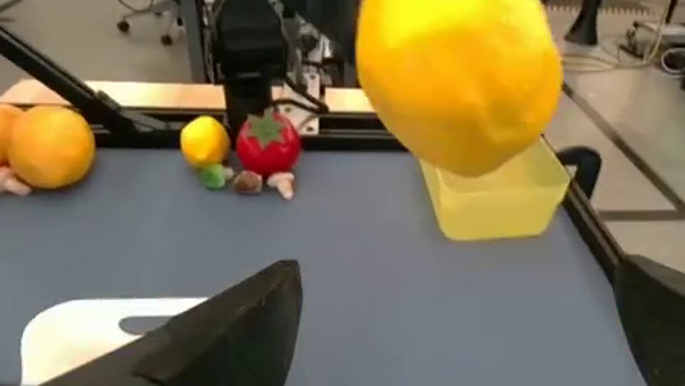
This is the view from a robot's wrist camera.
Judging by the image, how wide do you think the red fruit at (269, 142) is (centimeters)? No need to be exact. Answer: About 7cm
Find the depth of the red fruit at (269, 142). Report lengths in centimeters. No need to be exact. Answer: About 54cm
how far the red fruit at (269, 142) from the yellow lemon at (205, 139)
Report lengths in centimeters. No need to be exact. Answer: About 7cm
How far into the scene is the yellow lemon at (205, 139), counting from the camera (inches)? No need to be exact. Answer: About 21in
